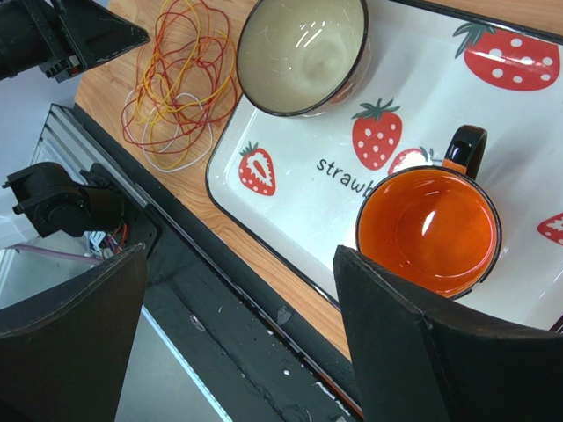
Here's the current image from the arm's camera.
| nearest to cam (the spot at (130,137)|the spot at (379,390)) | spot at (379,390) |
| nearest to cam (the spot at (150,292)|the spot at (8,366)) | spot at (8,366) |
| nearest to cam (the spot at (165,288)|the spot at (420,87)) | spot at (420,87) |
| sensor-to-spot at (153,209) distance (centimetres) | 52.3 |
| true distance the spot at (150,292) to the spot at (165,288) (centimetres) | 3.1 |
